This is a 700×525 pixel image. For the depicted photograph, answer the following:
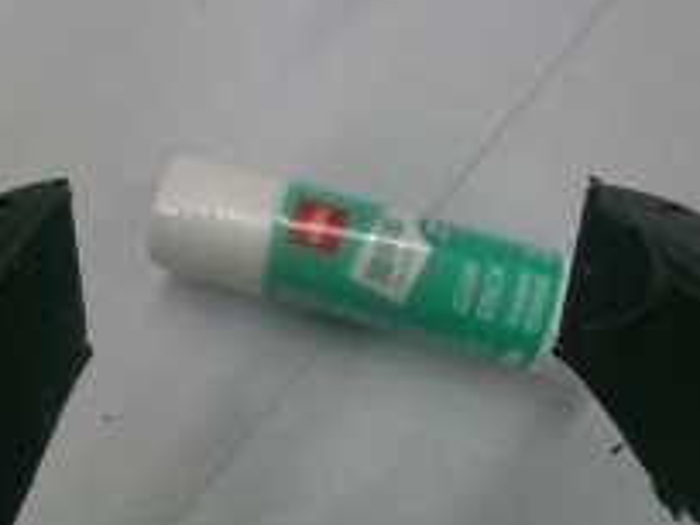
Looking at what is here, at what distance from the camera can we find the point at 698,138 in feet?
0.597

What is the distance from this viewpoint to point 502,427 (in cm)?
16.4

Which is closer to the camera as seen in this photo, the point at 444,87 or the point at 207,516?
the point at 207,516

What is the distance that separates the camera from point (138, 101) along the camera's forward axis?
0.591 ft

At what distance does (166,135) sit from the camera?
178mm

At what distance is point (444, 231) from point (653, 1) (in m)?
0.087

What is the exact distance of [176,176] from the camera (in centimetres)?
15.0

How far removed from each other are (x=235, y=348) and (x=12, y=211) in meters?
0.079

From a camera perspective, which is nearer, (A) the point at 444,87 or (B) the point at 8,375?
(B) the point at 8,375

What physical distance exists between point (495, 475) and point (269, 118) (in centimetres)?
9.7

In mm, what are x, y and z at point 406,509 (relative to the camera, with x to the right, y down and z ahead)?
(12, 53, 159)

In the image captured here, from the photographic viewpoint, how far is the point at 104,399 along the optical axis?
0.532ft

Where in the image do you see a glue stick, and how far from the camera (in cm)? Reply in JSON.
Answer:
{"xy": [362, 255], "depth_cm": 14.7}

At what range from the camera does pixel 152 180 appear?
17.5 cm

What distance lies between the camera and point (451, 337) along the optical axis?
15.1 centimetres

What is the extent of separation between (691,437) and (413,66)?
0.388ft

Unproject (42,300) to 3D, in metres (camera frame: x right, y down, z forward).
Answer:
(-0.040, 0.005, 0.093)

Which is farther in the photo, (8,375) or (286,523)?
(286,523)
